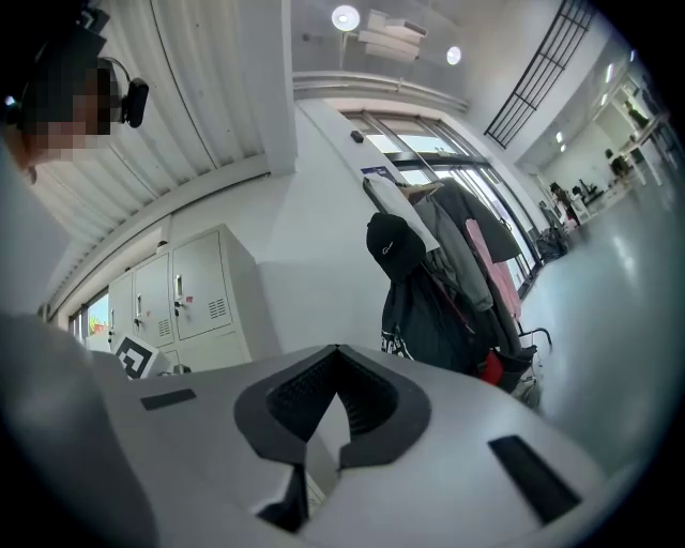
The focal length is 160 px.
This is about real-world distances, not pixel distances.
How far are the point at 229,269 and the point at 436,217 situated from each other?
898 mm

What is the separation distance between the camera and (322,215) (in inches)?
49.44

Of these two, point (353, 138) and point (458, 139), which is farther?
point (458, 139)

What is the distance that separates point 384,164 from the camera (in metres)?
1.565

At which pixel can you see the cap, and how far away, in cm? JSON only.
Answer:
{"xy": [393, 245], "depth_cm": 50.2}

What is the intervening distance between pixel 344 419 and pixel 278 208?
1.576 metres

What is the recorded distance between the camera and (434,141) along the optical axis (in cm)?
277.5

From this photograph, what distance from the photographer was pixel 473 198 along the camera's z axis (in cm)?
58.0

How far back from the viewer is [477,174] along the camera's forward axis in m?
2.506

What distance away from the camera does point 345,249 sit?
3.829 feet

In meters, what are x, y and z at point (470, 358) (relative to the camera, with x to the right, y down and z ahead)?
(0.352, 0.239, 0.329)

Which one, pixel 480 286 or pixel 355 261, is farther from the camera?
pixel 355 261

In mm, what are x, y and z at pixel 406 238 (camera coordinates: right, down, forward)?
(218, -97, 492)

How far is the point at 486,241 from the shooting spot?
56.1 centimetres

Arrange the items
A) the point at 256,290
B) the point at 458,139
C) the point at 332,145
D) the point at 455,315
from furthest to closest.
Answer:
the point at 458,139 → the point at 332,145 → the point at 256,290 → the point at 455,315

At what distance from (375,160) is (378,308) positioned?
5.138 ft

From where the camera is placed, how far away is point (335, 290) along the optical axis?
3.458ft

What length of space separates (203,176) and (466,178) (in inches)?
154.63
